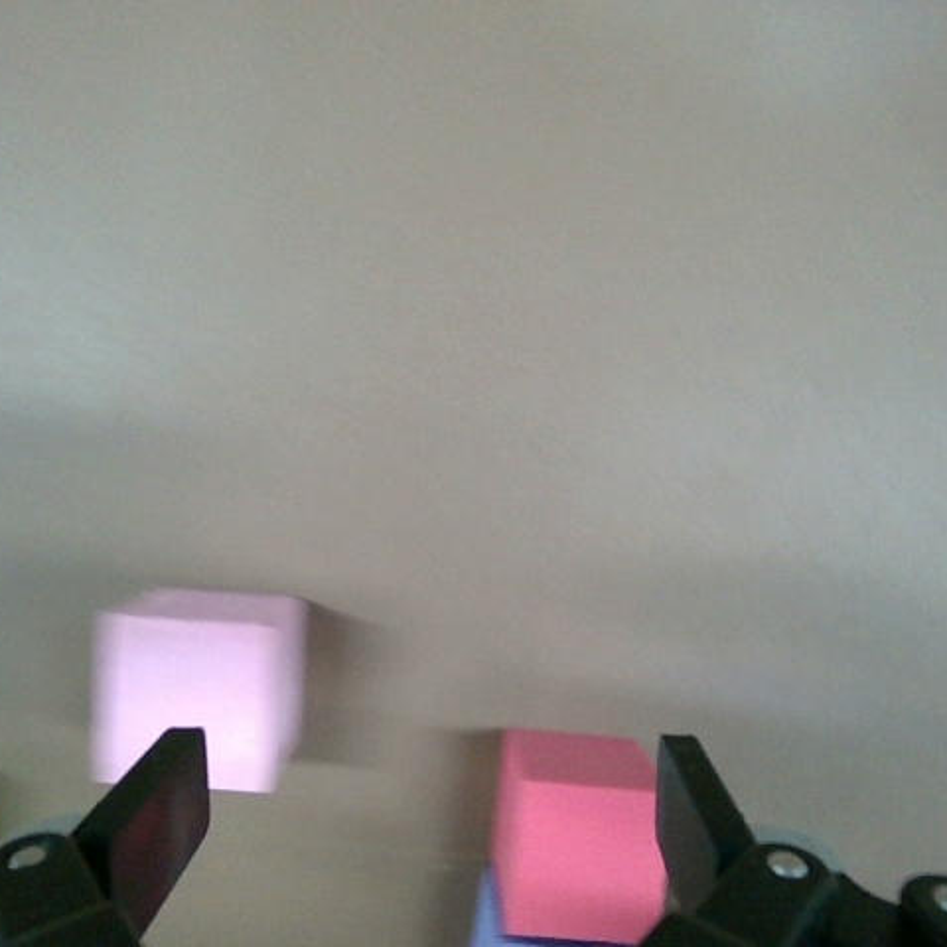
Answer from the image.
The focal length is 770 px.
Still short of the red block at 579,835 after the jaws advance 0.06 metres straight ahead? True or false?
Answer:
true
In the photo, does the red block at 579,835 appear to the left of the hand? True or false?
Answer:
false
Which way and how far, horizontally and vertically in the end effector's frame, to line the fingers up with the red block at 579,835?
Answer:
0.045 metres to the right / 0.075 metres down
